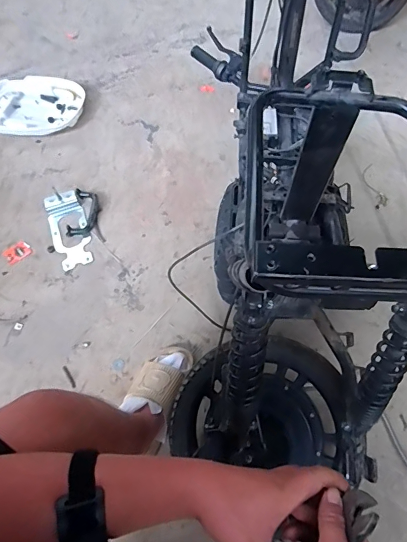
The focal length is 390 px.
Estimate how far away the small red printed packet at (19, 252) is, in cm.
110.2
